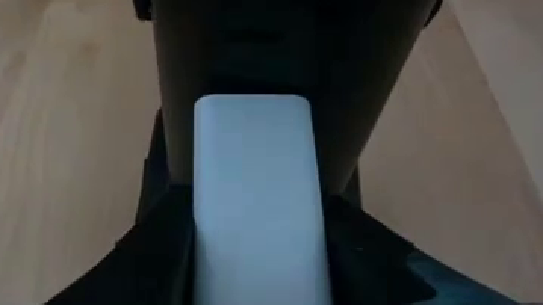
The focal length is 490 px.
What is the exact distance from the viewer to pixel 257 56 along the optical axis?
0.093 meters

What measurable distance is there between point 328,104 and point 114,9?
23.8cm

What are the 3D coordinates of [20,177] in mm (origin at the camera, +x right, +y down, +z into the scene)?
(-120, 12, 220)

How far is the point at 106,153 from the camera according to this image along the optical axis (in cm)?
23.3

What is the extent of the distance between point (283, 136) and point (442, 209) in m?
0.159

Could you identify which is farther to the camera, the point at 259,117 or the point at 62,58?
the point at 62,58

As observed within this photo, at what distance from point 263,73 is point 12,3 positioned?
10.79 inches

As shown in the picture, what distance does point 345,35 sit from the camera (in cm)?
8.9

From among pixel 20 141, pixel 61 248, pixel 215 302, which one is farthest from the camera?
pixel 20 141

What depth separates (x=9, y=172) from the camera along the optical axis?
0.725ft

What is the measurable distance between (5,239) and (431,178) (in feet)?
0.638

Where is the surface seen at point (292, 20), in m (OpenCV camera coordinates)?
(0.003, -0.023, 0.085)

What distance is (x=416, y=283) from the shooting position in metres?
0.068

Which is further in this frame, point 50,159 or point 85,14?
point 85,14

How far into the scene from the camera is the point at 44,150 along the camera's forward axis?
0.231 meters

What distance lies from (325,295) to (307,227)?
0.011 meters

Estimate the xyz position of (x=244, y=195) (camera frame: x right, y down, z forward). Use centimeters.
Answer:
(-0.5, 0.7, 8.6)

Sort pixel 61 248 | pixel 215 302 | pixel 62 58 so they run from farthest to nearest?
pixel 62 58 → pixel 61 248 → pixel 215 302

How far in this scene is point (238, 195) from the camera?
0.086 metres

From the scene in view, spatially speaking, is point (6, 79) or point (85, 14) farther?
point (85, 14)

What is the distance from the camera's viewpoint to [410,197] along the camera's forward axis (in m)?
0.234

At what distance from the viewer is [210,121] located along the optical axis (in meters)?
0.094

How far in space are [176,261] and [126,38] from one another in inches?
9.53
